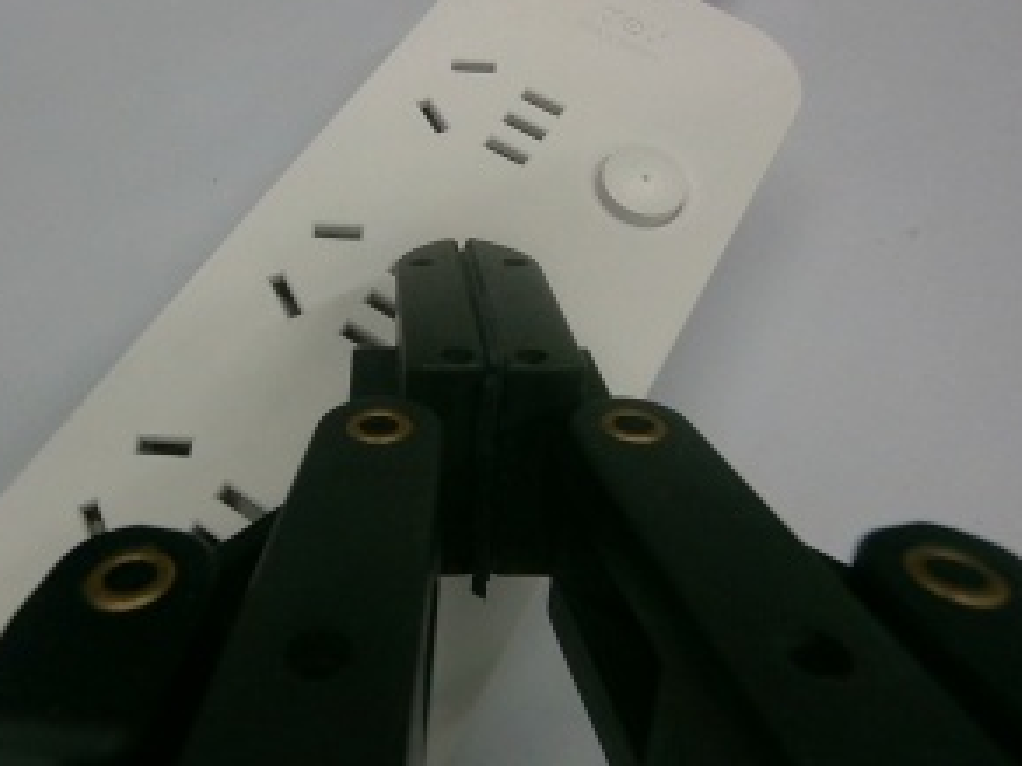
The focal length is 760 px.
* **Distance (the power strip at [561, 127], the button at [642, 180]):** 0.7 inches
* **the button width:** 0.6 inches
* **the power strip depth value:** 5.2 inches
